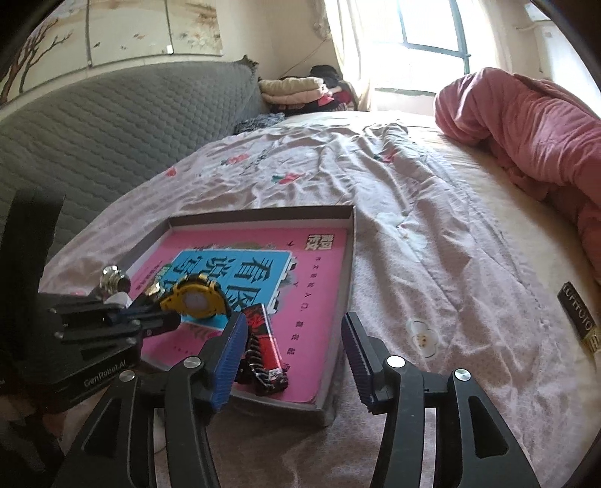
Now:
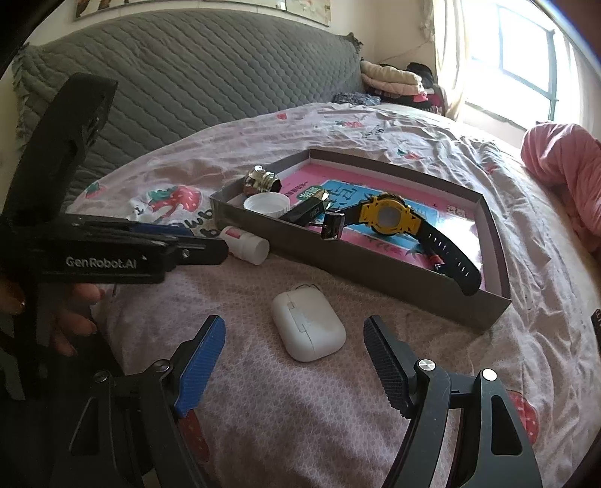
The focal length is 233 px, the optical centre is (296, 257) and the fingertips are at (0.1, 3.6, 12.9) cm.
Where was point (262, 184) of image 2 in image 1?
[111, 286]
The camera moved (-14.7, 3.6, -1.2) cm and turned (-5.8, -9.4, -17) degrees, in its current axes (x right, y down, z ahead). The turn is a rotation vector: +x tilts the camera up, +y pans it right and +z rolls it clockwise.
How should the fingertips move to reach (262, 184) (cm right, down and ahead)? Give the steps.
Same point in image 1: (111, 286)
Lens distortion: too large to triangulate
Estimated depth ≈ 26.3 cm
Right of the camera ≈ -4.0 cm
Down from the camera ≈ -8.6 cm
Offset = (right, down, depth) - fingertips = (-4.0, -8.6, 26.3) - (0.1, 3.6, 12.9) = (-4.1, -12.2, 13.4) cm
Is that point where the fingertips would close? no
